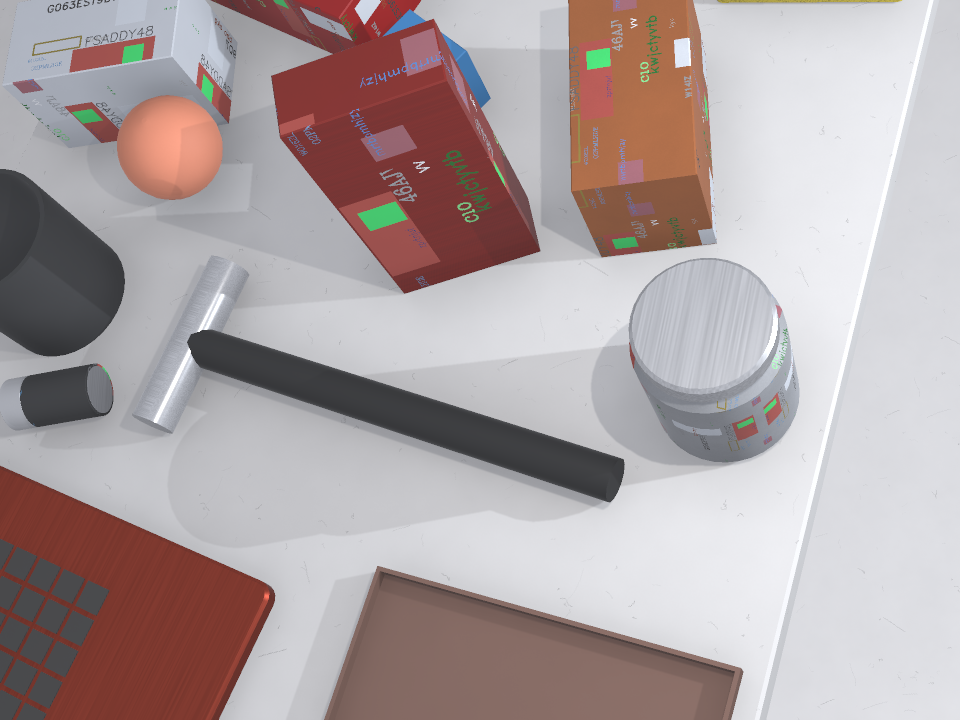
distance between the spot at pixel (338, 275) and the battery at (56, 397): 19 centimetres
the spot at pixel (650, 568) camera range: 71 centimetres
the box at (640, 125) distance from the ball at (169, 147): 30 centimetres
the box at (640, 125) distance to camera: 72 centimetres
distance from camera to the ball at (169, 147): 84 centimetres
